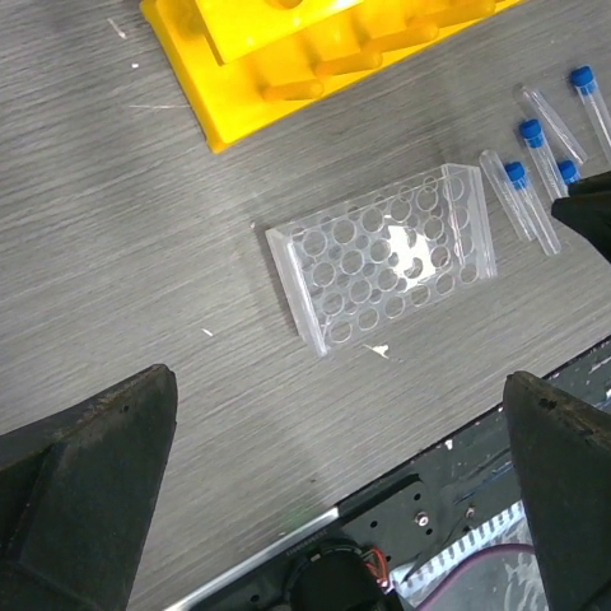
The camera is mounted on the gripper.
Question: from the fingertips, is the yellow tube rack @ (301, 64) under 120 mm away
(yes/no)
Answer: no

